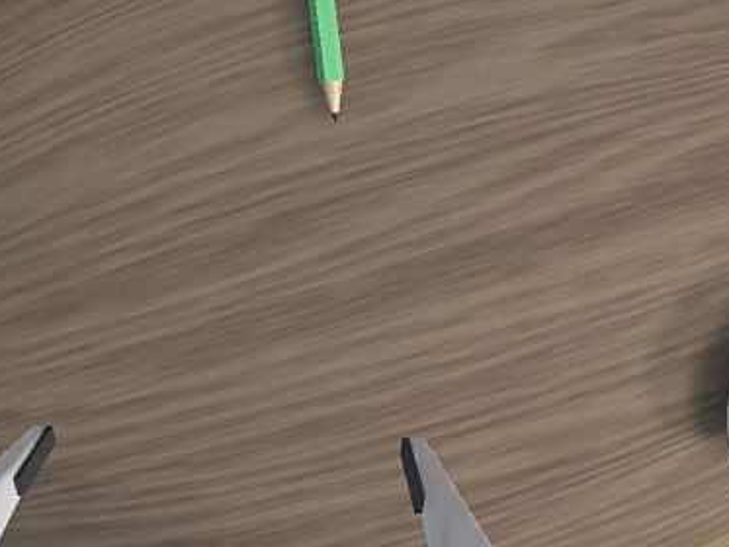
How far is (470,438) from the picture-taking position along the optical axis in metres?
0.288

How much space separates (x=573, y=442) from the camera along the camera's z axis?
296mm

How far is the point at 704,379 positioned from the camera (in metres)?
0.295

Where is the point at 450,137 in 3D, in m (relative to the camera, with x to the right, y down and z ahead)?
(0.036, -0.056, 0.247)

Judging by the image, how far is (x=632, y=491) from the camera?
0.310 m

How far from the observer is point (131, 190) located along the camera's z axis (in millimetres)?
240

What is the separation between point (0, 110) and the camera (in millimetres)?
223

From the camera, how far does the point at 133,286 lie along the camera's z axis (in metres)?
0.251

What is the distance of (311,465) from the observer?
11.18 inches

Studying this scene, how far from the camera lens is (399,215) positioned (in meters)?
0.254
